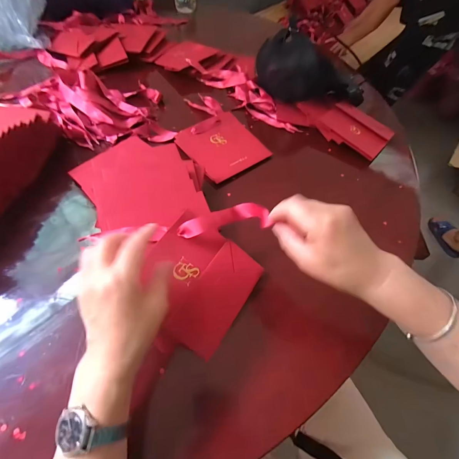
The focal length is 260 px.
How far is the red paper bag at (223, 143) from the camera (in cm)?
50.9
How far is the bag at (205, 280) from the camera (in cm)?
33.0
